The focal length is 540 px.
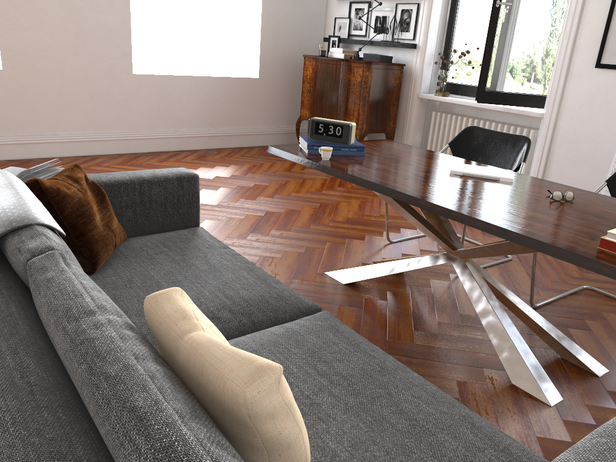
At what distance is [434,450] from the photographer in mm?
1372

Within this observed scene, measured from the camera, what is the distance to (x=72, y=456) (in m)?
0.92

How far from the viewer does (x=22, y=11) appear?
5.19m

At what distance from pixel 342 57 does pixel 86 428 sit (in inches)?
237

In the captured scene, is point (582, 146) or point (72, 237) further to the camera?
point (582, 146)

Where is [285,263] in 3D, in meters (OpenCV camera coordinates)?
(-0.15, 0.21, 3.48)

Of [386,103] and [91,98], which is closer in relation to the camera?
[91,98]

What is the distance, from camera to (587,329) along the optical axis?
2927 mm

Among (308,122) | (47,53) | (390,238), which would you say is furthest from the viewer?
(47,53)

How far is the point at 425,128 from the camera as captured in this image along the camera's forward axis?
21.0 ft

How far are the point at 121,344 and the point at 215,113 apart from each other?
19.7 ft

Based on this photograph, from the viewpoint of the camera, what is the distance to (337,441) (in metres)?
1.38

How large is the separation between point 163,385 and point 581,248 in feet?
5.05

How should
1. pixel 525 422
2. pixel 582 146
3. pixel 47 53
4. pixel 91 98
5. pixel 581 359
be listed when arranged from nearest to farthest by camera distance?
pixel 525 422, pixel 581 359, pixel 582 146, pixel 47 53, pixel 91 98

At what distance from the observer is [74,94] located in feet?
18.6

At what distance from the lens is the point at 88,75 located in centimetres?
571

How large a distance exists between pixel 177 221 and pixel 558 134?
12.2 ft

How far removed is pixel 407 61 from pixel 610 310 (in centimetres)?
396

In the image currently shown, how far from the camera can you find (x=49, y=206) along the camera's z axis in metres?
2.14

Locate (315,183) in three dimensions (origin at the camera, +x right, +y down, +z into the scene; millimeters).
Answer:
(78, -484, 5525)

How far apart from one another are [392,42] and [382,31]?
310 millimetres

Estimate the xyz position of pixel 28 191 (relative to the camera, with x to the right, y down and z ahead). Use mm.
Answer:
(-1013, -145, 1949)

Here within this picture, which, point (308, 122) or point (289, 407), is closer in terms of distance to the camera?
point (289, 407)
